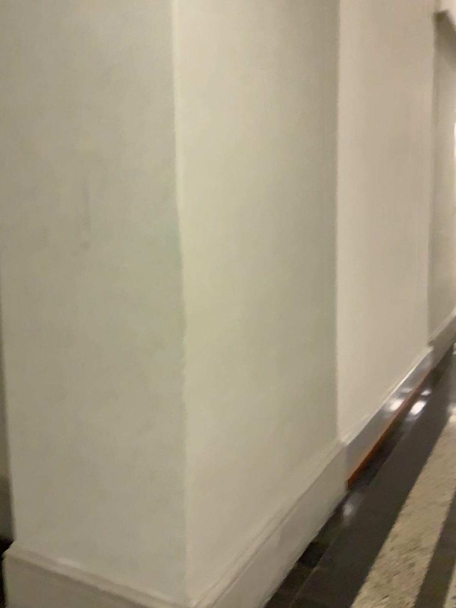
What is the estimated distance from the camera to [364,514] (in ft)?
10.1

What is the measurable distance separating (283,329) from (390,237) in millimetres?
2380

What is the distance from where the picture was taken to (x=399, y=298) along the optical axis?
454 cm

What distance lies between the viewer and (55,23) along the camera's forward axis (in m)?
1.84

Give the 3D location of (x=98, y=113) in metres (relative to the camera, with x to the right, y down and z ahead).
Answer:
(-0.39, -0.58, 1.82)

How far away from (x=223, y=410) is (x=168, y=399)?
0.26 metres

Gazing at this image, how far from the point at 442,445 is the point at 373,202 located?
1615 mm

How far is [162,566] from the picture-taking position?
6.46 ft

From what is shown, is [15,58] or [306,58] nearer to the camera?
[15,58]

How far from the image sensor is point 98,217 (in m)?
1.88

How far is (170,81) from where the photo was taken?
5.55ft

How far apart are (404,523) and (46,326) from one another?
1938mm

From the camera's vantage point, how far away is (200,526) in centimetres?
196

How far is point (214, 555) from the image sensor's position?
2126 millimetres

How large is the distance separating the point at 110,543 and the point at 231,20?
1.73 metres

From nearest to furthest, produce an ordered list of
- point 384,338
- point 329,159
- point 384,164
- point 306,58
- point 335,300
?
1. point 306,58
2. point 329,159
3. point 335,300
4. point 384,164
5. point 384,338

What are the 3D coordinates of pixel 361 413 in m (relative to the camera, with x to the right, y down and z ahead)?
(0.79, 0.65, 3.71)

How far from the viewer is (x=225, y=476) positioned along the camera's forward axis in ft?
7.00

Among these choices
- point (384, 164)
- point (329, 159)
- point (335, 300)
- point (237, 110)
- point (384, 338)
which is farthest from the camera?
point (384, 338)

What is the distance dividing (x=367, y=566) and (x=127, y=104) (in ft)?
6.68

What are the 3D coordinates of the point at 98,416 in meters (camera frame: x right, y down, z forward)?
(-0.42, 0.37, 2.01)

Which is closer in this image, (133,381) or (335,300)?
(133,381)

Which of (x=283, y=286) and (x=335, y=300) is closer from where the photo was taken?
(x=283, y=286)
